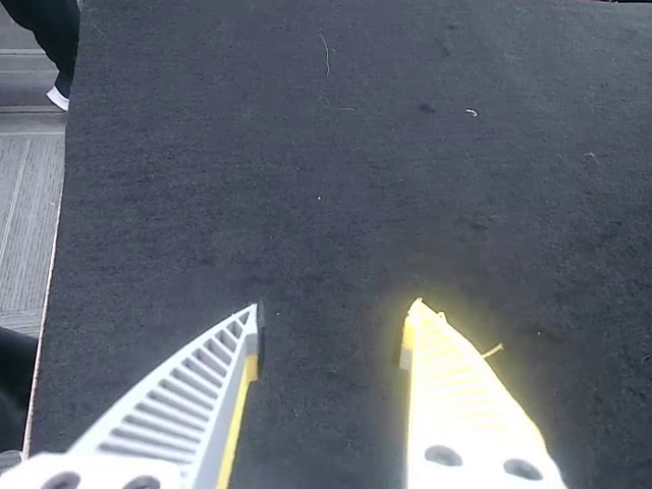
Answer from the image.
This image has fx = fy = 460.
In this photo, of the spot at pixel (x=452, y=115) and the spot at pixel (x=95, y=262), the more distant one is the spot at pixel (x=452, y=115).
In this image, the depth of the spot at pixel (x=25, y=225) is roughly 1.01 metres.
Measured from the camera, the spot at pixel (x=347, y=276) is 0.25 metres away.
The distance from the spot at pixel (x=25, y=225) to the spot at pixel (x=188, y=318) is 0.97 metres.
